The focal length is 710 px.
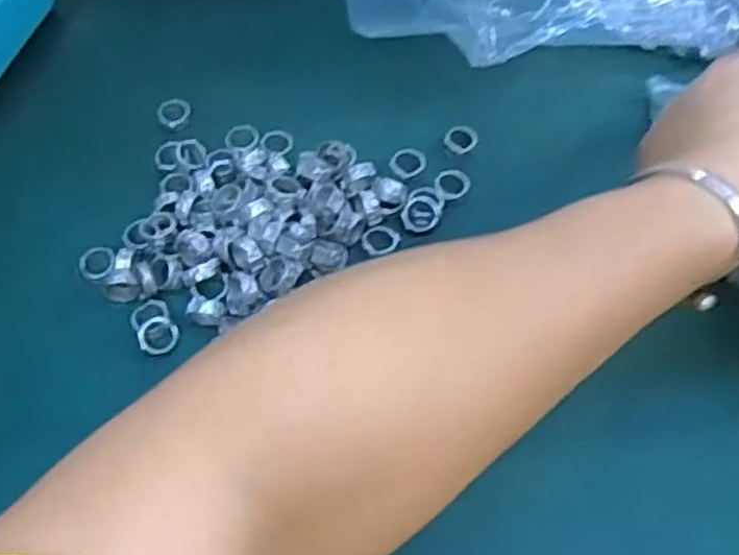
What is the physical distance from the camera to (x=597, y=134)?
46.1 cm

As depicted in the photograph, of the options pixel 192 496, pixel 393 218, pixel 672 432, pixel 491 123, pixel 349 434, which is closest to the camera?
pixel 192 496

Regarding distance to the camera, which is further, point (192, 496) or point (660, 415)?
point (660, 415)

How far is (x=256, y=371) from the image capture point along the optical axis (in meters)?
0.17

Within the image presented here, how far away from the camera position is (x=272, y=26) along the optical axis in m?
0.56

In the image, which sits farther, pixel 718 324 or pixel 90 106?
pixel 90 106

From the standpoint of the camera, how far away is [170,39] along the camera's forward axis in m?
0.54

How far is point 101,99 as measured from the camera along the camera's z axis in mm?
503

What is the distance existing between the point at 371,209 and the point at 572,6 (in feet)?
0.65

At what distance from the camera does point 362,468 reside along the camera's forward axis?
176 millimetres

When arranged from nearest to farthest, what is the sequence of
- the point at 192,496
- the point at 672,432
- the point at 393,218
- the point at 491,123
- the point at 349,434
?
the point at 192,496
the point at 349,434
the point at 672,432
the point at 393,218
the point at 491,123

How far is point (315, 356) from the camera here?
0.18m

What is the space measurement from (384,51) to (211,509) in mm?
448

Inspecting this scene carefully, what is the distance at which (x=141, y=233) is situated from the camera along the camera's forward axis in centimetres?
41.6

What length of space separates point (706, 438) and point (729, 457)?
0.54 inches

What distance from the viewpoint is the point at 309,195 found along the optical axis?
42.7cm

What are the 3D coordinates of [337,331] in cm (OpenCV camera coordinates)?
(-0.9, 1.4, 18.5)

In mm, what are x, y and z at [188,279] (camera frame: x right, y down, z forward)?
(-107, 1, 407)

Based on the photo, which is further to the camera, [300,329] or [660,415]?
[660,415]

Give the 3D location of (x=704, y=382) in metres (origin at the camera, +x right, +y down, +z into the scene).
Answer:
(0.176, 0.056, 0.392)

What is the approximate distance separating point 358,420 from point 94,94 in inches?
16.42

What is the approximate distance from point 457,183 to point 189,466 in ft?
1.06

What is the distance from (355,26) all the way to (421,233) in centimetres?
14.5
